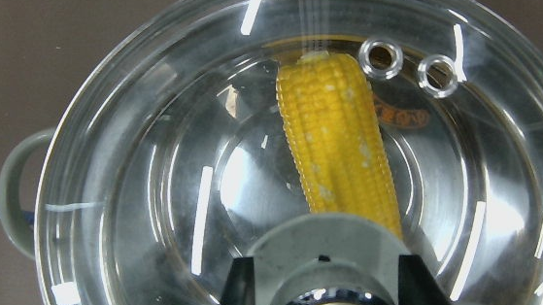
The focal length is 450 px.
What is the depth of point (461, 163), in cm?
26.2
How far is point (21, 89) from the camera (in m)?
0.33
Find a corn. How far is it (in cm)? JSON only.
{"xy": [322, 90], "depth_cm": 22.5}
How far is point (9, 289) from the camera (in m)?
0.35
